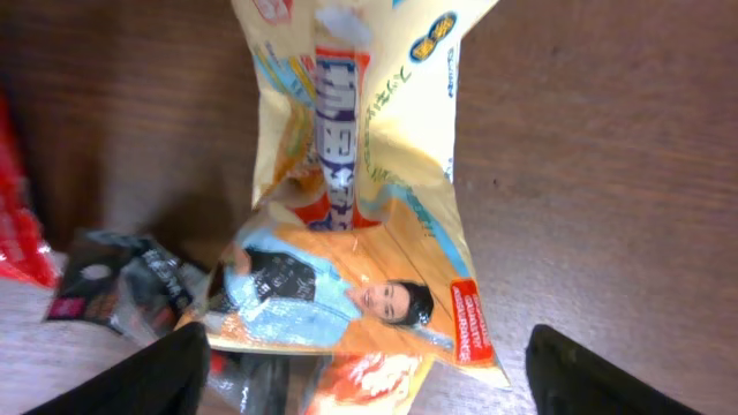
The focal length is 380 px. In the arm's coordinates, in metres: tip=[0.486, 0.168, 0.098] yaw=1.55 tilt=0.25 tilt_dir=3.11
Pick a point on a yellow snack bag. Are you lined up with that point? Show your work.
Yellow snack bag: at (344, 280)
Spot straight below the gripper: (365, 297)
Gap right in the picture ≈ -0.007 m
Gap up in the picture ≈ 0.005 m
Picture right, in the arm's axes = (cos(yaw), sin(yaw)) = (cos(1.55), sin(1.55)) = (0.021, 1.000)
Picture up, in the arm's axes = (-sin(yaw), cos(yaw)) = (-1.000, 0.021)
Move = gap right * picture right + gap up * picture up = -0.007 * (0.021, 1.000) + 0.005 * (-1.000, 0.021) = (-0.005, -0.007) m
New position = tip + move = (0.486, 0.168) + (-0.005, -0.007) = (0.481, 0.161) m
Distance to move = sqrt((-0.005)^2 + (-0.007)^2) = 0.009 m
Lined up (within 0.02 m)? 0.009 < 0.02, so yes
